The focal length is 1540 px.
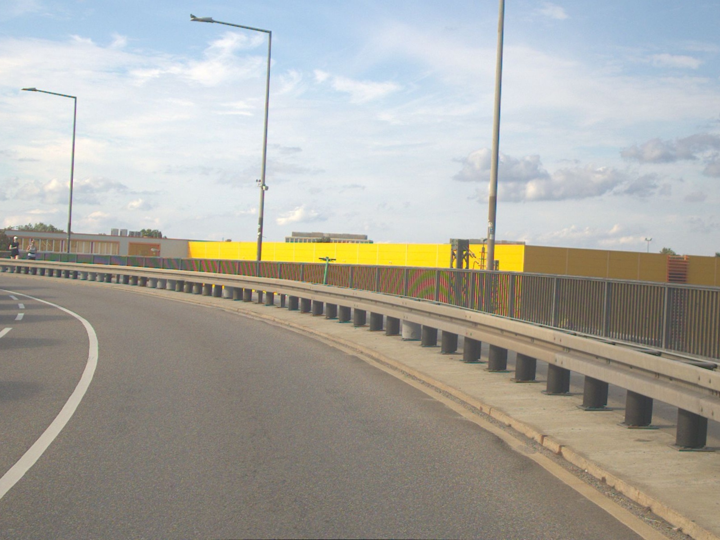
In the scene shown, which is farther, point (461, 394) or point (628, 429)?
point (461, 394)

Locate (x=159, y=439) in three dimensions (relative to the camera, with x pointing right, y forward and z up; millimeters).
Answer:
(-1544, 11854, -1299)

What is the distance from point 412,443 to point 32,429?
3117 millimetres

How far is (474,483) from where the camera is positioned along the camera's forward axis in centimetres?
1007

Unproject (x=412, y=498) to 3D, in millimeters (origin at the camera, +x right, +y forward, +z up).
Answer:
(318, 9317, -1369)

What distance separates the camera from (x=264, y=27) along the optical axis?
49.7 metres

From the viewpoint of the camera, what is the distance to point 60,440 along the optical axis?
38.5ft

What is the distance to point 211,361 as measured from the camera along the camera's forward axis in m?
19.8

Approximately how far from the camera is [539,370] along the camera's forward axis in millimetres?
16084

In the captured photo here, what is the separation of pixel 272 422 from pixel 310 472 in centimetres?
278

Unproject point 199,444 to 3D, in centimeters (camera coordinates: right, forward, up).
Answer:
(-121, 1161, -131)

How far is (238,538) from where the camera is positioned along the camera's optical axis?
794 centimetres

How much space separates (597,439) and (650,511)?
9.38 feet

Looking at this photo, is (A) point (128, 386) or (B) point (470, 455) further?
(A) point (128, 386)

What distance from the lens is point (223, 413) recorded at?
45.2ft

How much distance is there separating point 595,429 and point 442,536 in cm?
445

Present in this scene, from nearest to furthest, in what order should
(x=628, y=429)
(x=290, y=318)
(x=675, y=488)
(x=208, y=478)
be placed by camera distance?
(x=675, y=488) → (x=208, y=478) → (x=628, y=429) → (x=290, y=318)

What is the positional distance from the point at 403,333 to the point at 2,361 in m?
6.87

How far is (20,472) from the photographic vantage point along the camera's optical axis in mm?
10061

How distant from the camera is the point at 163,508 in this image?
28.8ft

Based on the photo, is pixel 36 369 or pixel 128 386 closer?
pixel 128 386

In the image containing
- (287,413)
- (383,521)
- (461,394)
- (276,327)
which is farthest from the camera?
(276,327)

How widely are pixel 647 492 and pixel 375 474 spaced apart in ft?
6.30
